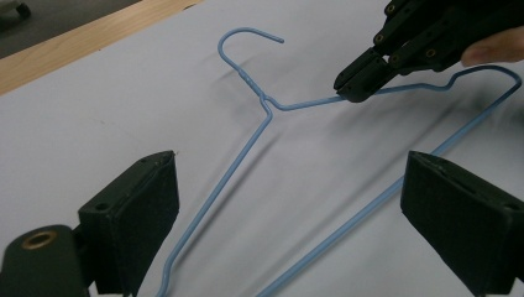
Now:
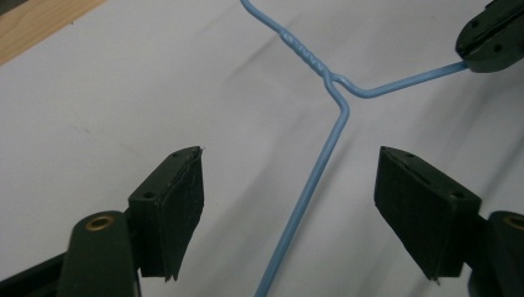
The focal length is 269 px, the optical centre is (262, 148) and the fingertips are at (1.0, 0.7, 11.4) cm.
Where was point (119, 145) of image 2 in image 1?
[124, 133]
